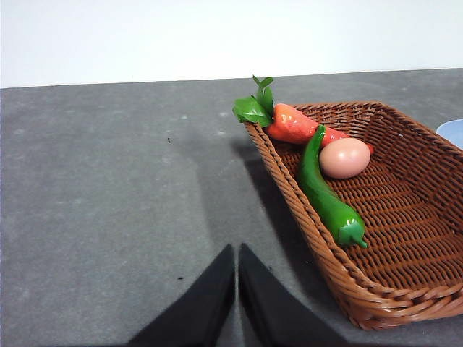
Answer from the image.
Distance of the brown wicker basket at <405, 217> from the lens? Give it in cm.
Estimated at 32cm.
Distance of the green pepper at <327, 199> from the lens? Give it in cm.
Estimated at 28cm.
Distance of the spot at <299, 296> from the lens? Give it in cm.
Estimated at 25cm.
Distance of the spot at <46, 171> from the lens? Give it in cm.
Estimated at 39cm.
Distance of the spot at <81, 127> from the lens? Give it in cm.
Estimated at 50cm.
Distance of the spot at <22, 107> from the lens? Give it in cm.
Estimated at 56cm.
